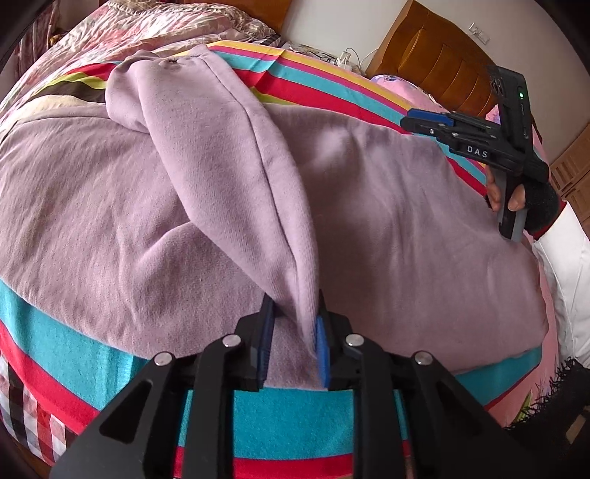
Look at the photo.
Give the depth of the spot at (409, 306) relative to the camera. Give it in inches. I'd say 6.1 inches.
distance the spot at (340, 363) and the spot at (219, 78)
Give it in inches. Roughly 10.6 inches in a straight line.
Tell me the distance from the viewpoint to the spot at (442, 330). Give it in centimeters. Estimated at 15.6 centimeters.
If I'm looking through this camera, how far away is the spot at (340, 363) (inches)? The spot at (340, 363) sits about 2.7 inches away.
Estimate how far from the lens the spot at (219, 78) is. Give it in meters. It's 0.191 meters away.
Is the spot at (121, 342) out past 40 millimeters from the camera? Yes.
